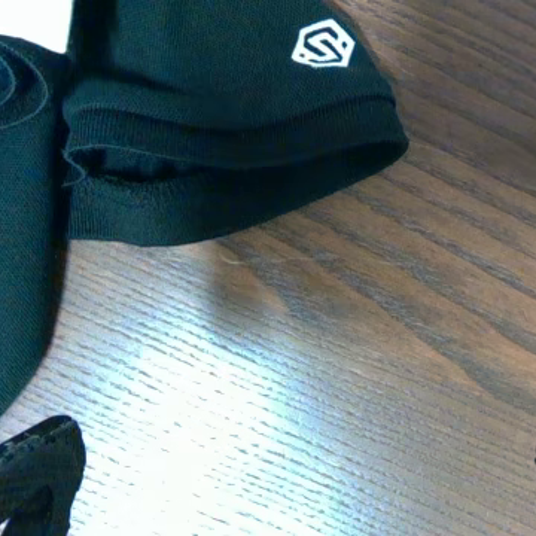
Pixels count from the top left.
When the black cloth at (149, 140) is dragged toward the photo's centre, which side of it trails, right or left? left
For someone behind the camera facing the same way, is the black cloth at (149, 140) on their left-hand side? yes
